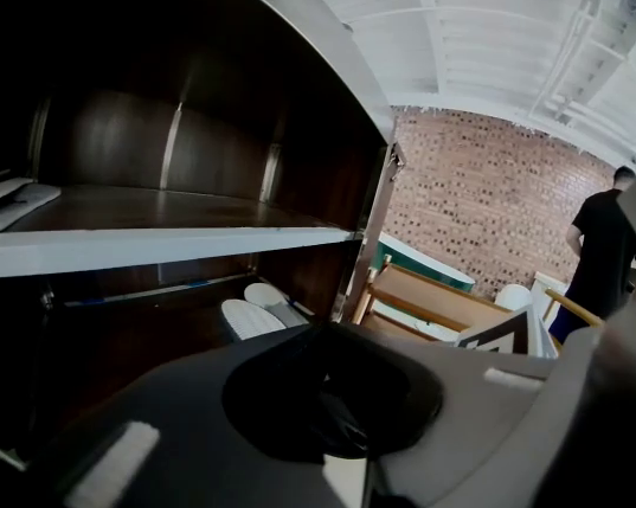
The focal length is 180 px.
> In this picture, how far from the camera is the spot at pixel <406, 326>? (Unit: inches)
Approx. 25.7 inches
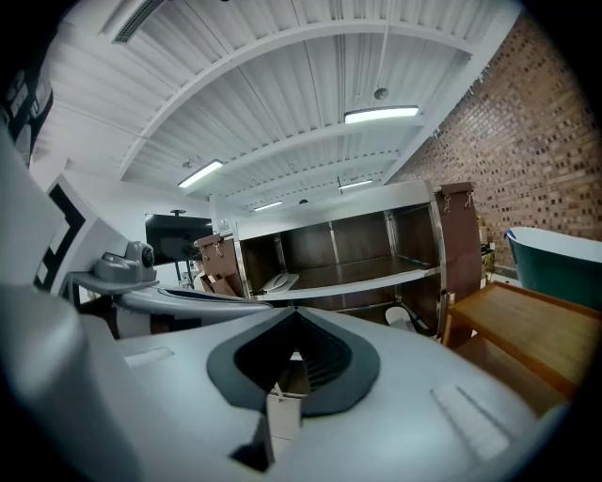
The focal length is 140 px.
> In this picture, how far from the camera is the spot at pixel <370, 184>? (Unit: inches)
Approx. 184.5 inches
